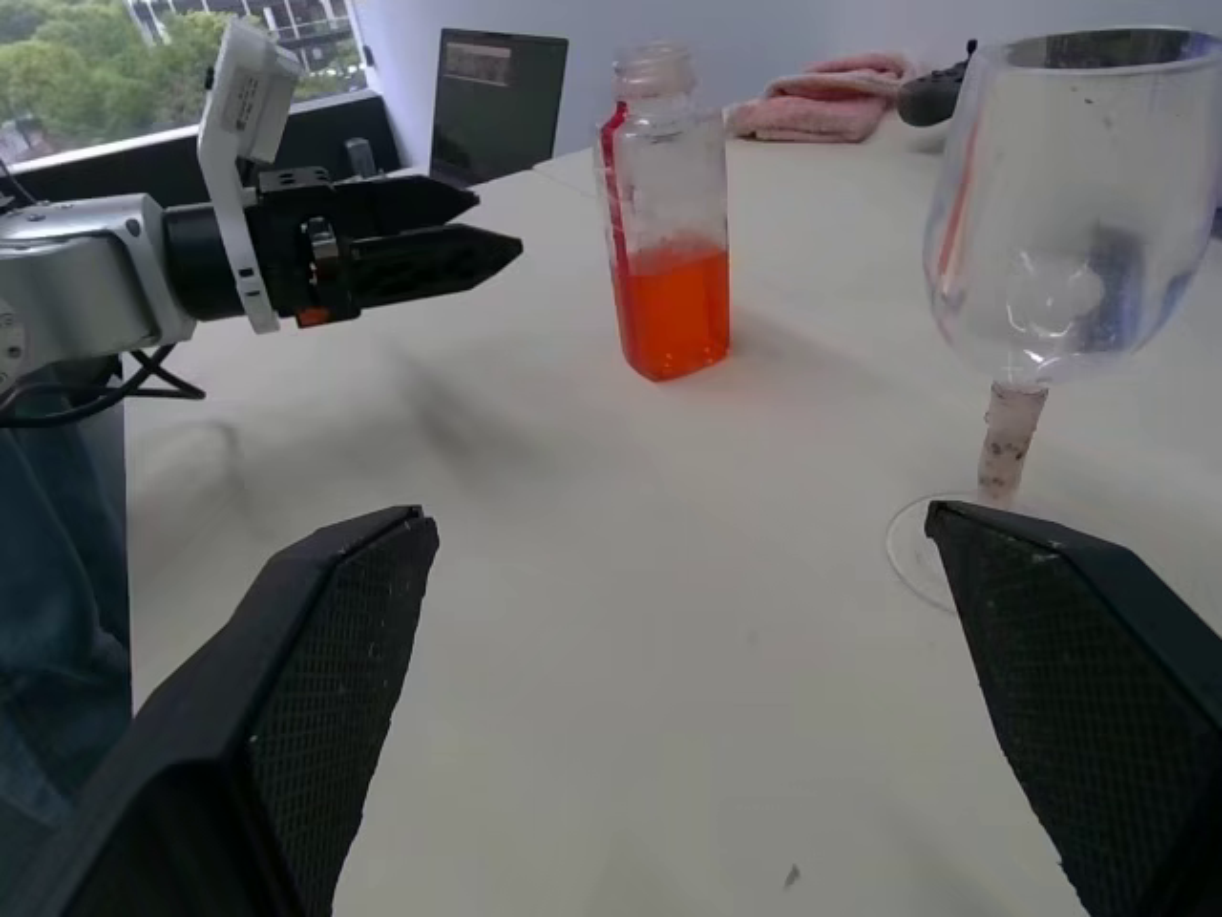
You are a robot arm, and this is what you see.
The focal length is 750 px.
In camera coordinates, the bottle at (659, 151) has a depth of 33.6 cm.
